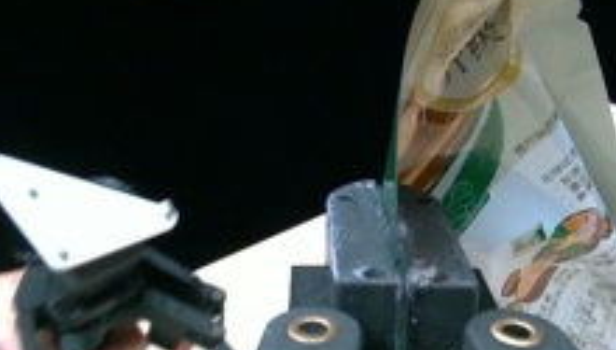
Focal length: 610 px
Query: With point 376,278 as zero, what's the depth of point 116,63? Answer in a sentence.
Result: Taking point 376,278 as the reference, point 116,63 is farther away by 98.4 cm.
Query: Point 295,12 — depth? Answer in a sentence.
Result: Point 295,12 appears at a camera distance of 114.0 cm.
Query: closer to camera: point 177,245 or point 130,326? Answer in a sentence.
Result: The nearer to the camera, of point 177,245 and point 130,326, is point 130,326.
